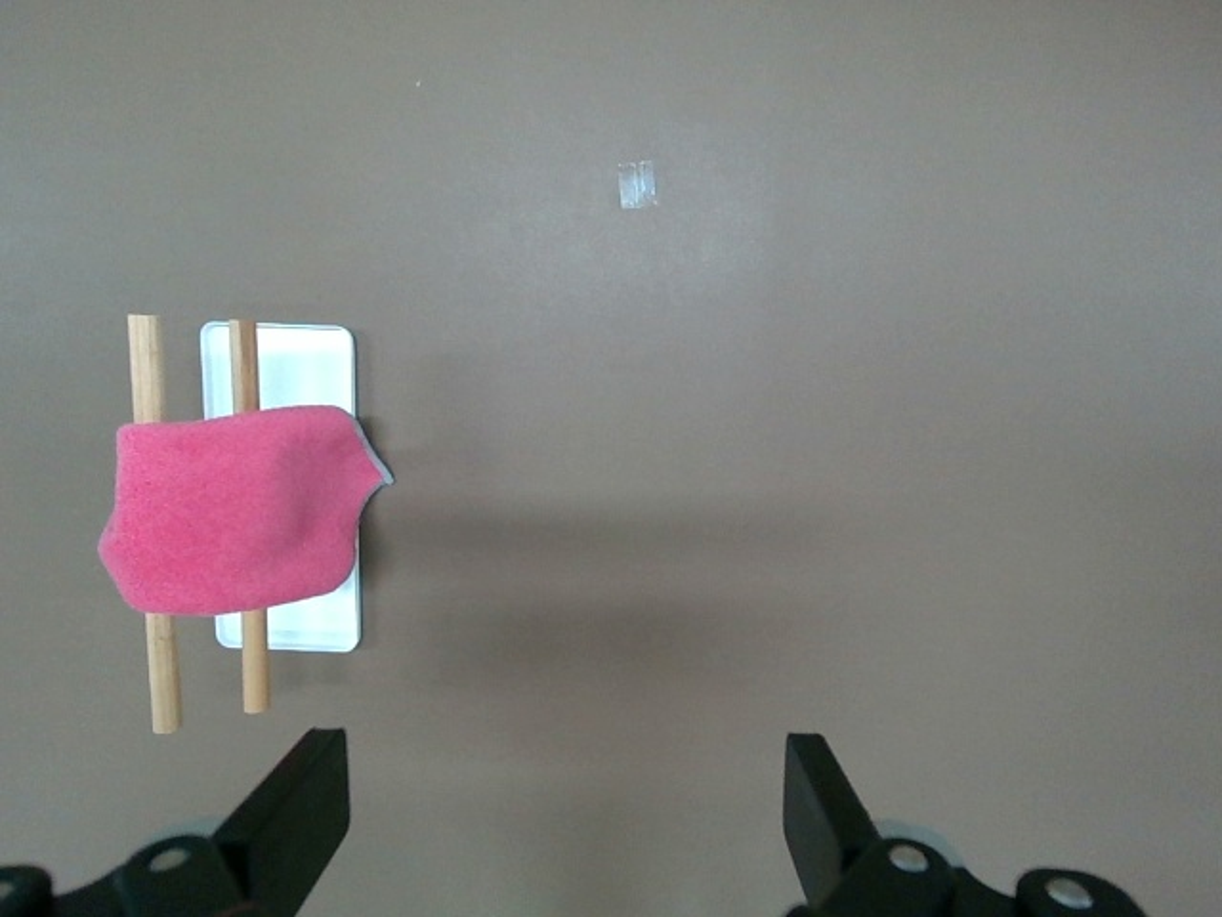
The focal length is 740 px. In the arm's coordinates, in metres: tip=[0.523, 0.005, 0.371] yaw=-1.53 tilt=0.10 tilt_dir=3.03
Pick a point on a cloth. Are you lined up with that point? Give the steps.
Cloth: at (228, 512)
Going straight down, the gripper lands at: (610, 458)
Offset right in the picture ~ -0.212 m
Offset up in the picture ~ -0.006 m
Picture right, in the arm's axes = (cos(yaw), sin(yaw)) = (cos(-1.53), sin(-1.53)) = (0.041, -0.999)
Picture up, in the arm's axes = (-sin(yaw), cos(yaw)) = (0.999, 0.041)
Move = offset right * picture right + offset up * picture up = -0.212 * (0.041, -0.999) + (-0.006) * (0.999, 0.041) = (-0.015, 0.212) m
New position = tip + move = (0.523, 0.005) + (-0.015, 0.212) = (0.508, 0.217) m
Distance to move = sqrt((-0.015)**2 + 0.212**2) = 0.213 m
Lined up (within 0.02 m)? 0.213 >= 0.02, so no
